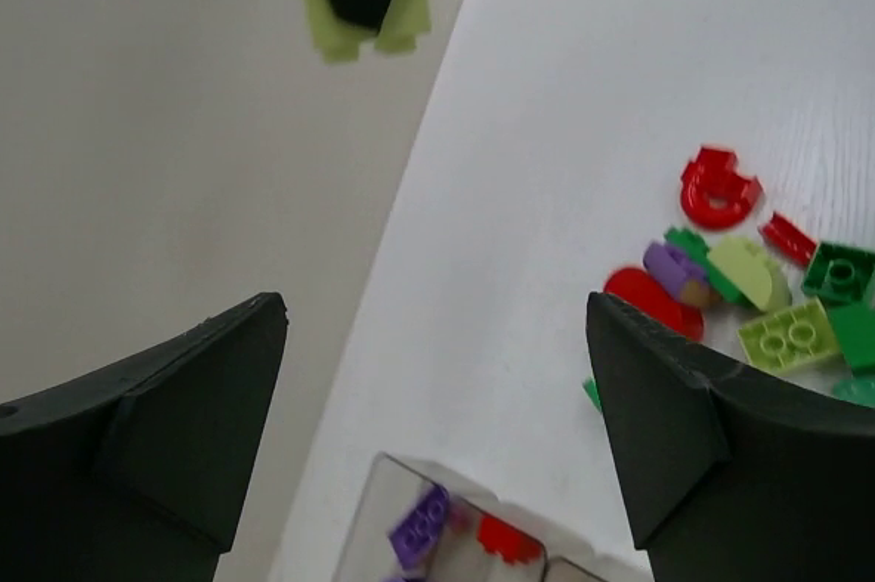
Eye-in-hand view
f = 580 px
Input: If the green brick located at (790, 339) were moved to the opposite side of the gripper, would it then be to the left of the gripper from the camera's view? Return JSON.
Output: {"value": "yes"}
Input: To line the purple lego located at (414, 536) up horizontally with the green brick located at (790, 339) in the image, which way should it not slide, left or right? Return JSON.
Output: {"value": "left"}
